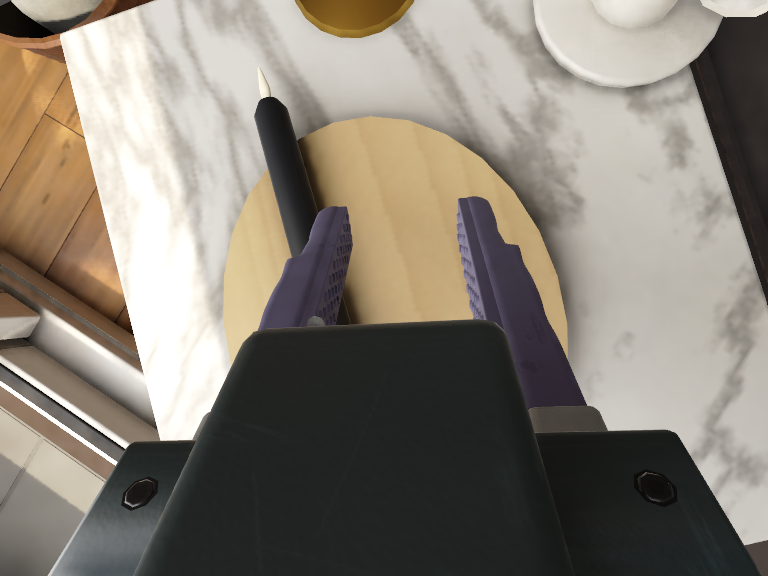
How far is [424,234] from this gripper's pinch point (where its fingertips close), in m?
0.052

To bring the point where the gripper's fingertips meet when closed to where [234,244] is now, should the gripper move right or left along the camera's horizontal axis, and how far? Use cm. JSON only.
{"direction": "left", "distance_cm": 8.4}

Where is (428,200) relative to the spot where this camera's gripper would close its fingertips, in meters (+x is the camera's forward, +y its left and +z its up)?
(0.051, -0.015, 0.018)

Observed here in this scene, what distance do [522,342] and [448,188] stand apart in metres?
0.138

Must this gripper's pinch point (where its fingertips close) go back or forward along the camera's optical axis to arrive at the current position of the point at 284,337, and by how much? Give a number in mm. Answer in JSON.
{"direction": "back", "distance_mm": 116}

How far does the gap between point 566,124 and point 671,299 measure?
10.2 centimetres

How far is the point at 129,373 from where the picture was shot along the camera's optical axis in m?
0.797

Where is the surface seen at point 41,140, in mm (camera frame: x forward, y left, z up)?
(923, 719, 310)

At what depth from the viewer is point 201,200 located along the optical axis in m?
0.241

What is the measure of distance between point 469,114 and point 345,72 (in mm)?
70

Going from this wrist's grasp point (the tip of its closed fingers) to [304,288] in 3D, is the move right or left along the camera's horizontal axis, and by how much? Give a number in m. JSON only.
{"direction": "left", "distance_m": 0.029}

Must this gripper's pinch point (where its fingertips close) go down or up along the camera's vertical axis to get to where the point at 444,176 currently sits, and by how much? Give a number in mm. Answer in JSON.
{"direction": "up", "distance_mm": 30}

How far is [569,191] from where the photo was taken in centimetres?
22.3

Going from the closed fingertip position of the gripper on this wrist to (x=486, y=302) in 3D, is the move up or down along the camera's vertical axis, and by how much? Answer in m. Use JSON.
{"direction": "down", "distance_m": 0.028}

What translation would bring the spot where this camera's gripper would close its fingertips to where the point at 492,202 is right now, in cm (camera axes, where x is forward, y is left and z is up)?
(4.8, -4.6, 1.7)

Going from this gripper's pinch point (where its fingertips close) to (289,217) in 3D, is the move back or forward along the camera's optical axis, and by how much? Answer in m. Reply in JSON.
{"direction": "forward", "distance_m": 0.039}

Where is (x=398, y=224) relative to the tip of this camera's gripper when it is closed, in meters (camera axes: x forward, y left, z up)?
(0.052, 0.000, 0.007)

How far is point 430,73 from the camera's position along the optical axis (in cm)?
23.1

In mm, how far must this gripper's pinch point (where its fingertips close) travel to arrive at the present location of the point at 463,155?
71

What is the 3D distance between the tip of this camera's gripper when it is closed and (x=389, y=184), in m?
0.059
